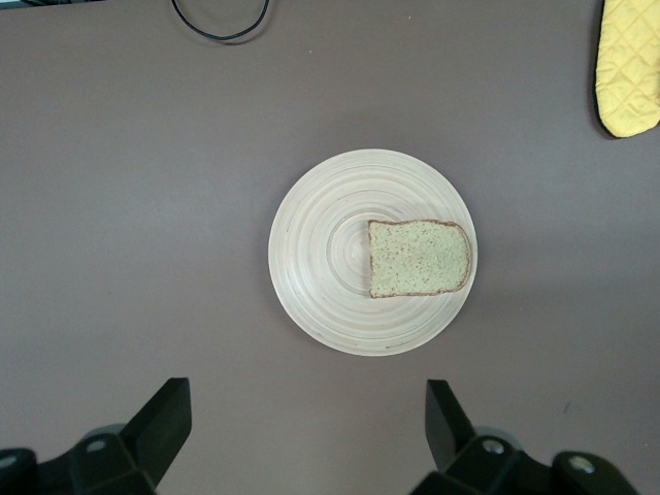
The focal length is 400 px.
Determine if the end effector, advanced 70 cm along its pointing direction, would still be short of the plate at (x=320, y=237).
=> No
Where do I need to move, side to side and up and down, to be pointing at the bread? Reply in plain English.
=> Approximately 13.5 cm right and 1.8 cm up.
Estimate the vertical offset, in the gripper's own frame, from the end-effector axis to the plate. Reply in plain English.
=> Target offset 4.5 cm up.
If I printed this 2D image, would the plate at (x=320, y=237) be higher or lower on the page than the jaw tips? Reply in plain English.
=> The plate at (x=320, y=237) is higher in the 2D image.
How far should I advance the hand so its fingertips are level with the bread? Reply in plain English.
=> The bread is 41.8 cm ahead.
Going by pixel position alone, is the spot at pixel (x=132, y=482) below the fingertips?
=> Yes.
